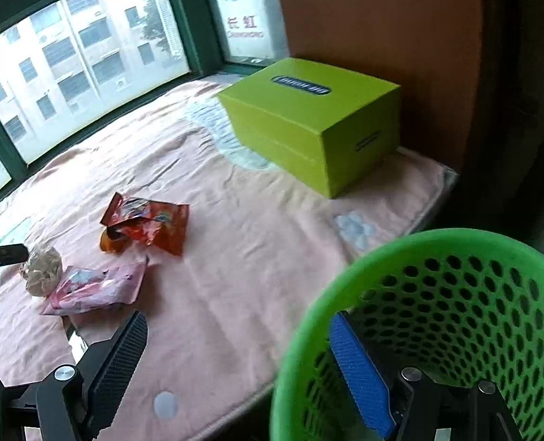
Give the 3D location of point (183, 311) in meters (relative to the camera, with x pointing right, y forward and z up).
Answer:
(-0.079, 0.244, -0.082)

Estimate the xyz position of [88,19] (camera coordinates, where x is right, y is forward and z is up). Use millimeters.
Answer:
(-453, 508, 543)

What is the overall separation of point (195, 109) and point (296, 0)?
1.101 feet

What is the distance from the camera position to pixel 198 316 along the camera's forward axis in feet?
0.79

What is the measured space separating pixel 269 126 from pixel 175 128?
0.28 meters

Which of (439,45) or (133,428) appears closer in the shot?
(133,428)

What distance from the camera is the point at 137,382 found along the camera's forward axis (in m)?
0.20

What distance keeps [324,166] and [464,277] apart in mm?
180

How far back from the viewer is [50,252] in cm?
28.2

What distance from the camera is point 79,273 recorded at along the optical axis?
0.28 m

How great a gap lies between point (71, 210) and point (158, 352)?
326mm

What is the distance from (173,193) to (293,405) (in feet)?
1.01

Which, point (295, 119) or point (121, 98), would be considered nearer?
point (295, 119)

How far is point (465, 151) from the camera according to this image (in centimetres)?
30.0

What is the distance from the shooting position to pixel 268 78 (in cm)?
37.5

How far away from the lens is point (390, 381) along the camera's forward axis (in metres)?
0.07

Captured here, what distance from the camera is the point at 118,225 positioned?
28.6cm

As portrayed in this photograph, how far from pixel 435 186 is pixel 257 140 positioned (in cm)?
23.7

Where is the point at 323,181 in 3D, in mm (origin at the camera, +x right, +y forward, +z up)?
(56, 307, 42)

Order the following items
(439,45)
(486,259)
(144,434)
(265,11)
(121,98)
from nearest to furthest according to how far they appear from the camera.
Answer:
(144,434) → (486,259) → (439,45) → (121,98) → (265,11)

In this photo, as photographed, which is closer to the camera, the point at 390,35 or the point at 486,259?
the point at 486,259

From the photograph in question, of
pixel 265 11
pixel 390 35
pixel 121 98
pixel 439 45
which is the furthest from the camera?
pixel 265 11

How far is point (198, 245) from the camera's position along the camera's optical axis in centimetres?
30.1
